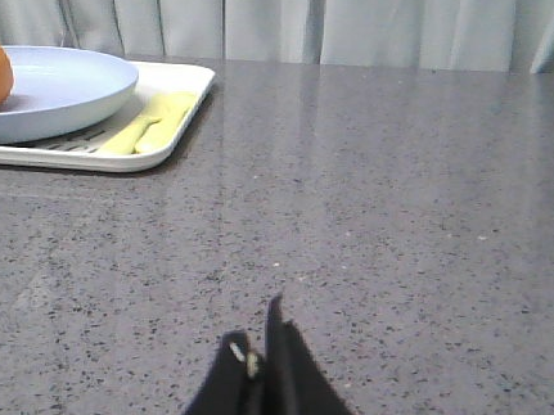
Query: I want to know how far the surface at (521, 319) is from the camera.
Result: I'd say 28.7 centimetres.
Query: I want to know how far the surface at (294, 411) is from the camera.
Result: I'd say 8.4 centimetres.
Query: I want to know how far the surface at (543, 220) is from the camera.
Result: I'd say 38.1 centimetres.
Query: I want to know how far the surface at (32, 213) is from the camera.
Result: I'd say 35.9 centimetres.
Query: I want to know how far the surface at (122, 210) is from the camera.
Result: I'd say 36.9 centimetres.
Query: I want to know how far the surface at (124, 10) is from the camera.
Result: I'd say 73.9 centimetres.
